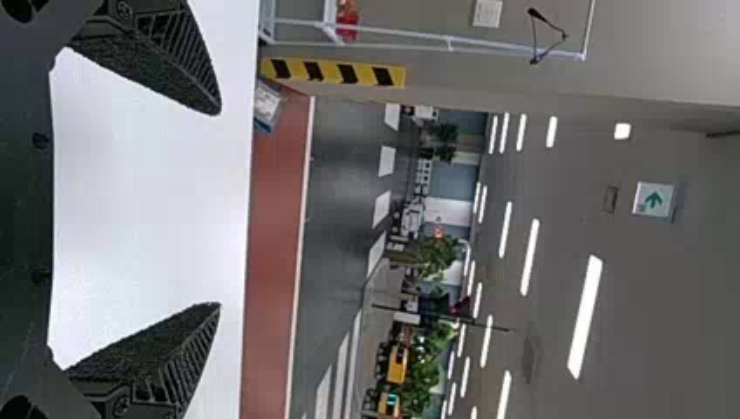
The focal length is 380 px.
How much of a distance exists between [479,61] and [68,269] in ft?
6.254

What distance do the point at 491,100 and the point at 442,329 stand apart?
1126.8 cm

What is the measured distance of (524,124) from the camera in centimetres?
794.6

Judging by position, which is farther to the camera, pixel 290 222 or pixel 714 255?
pixel 290 222

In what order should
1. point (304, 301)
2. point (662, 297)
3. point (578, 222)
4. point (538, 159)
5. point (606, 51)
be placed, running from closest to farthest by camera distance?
point (606, 51) → point (662, 297) → point (304, 301) → point (578, 222) → point (538, 159)

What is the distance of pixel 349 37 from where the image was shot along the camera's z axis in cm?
182.9

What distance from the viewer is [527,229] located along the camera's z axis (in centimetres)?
658.1

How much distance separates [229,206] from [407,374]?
10.099 metres

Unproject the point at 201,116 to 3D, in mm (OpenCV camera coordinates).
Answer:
(-163, -89, 365)

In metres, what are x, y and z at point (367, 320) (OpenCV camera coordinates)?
(-0.051, 2.070, 6.958)

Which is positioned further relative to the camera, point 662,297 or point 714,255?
point 662,297

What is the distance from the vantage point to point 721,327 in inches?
82.16

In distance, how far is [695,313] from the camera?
2286 millimetres

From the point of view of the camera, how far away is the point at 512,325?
6640 mm

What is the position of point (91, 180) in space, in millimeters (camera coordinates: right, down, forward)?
(-193, -19, 260)

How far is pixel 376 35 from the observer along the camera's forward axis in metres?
1.897

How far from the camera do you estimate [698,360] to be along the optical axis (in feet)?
7.262

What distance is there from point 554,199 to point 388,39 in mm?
4383

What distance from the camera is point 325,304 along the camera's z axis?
13.872 ft

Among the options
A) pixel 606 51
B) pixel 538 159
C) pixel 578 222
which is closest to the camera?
pixel 606 51

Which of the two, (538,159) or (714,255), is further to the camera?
(538,159)

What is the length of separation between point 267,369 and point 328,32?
8.165 feet

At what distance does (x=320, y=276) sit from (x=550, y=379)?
304.3 centimetres
